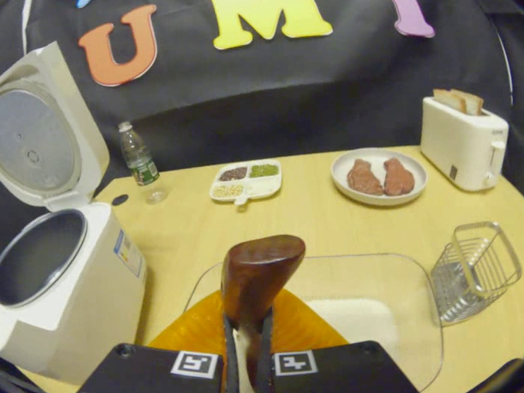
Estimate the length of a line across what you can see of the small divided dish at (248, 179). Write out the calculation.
Real size ~ 16.5 cm
Edge pixels: (210, 187), (282, 178)
Apparent size = sqrt((282 - 210)**2 + (187 - 178)**2) = 73 px
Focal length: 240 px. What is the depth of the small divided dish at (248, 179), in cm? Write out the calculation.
Distance from the camera = focal length * real size / apparent size = 240 * 16.5 / 73 = 54.2 cm
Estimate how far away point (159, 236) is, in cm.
44.5
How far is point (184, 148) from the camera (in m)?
0.768
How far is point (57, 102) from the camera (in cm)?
19.3
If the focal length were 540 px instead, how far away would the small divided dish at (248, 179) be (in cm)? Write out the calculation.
Distance from the camera = focal length * real size / apparent size = 540 * 16.5 / 73 = 122.1 cm
